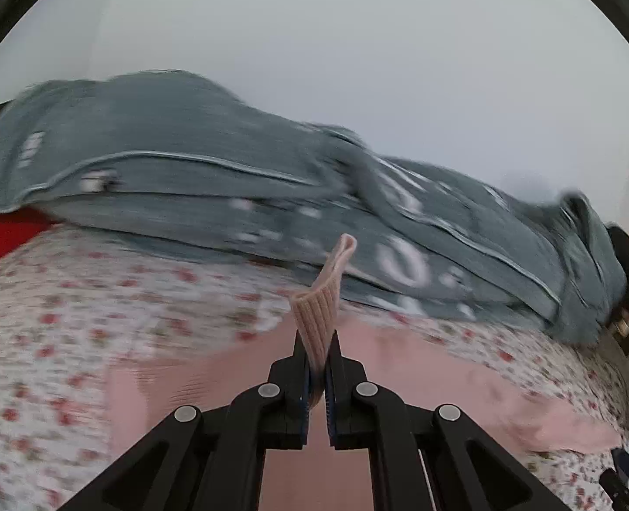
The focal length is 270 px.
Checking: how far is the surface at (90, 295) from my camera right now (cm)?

29.4

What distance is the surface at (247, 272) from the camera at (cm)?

44.1

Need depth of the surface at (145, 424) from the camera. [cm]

17.9

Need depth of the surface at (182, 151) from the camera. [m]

0.328

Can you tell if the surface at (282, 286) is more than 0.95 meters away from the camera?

nope

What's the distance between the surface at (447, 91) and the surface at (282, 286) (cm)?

65.3

